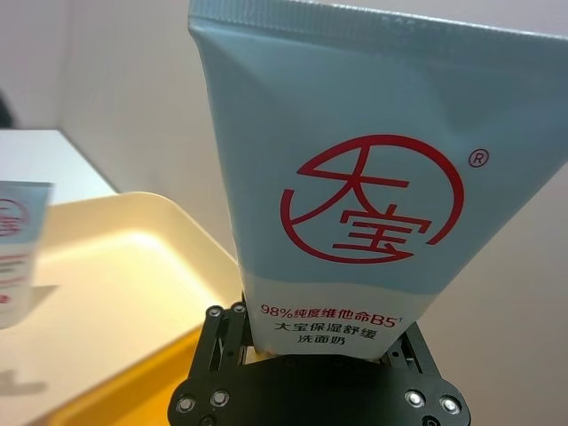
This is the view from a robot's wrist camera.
(1) Depth to the spot at pixel 457,295, please. Roughly is fine.
Solution: roughly 32 cm
(2) Quick one: depth of the spot at pixel 503,180? Roughly is fine.
Solution: roughly 7 cm
(3) Give me the depth of the spot at pixel 21,44. Roughly is fine.
Solution: roughly 61 cm
(4) Estimate how far the spot at pixel 21,44 lies from the spot at pixel 503,180 in the physical scene. Roughly is fine.
Solution: roughly 80 cm
(5) Which lies at a shorter distance from the camera: the spot at pixel 195,182 or the spot at pixel 98,343?
Solution: the spot at pixel 98,343
(6) Range to the spot at pixel 350,123? Roughly is fine.
Solution: roughly 6 cm
